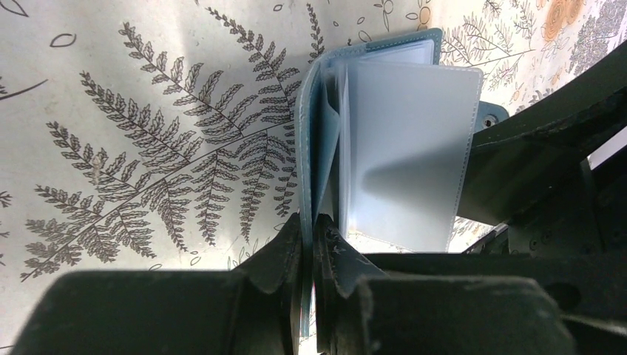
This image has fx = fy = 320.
The lateral offset of the card holder at pixel (403, 148) from the gripper fingertips is 43 millimetres right.
The fingertips would draw even with the card holder at pixel (403, 148) after a forward move of 23 millimetres.
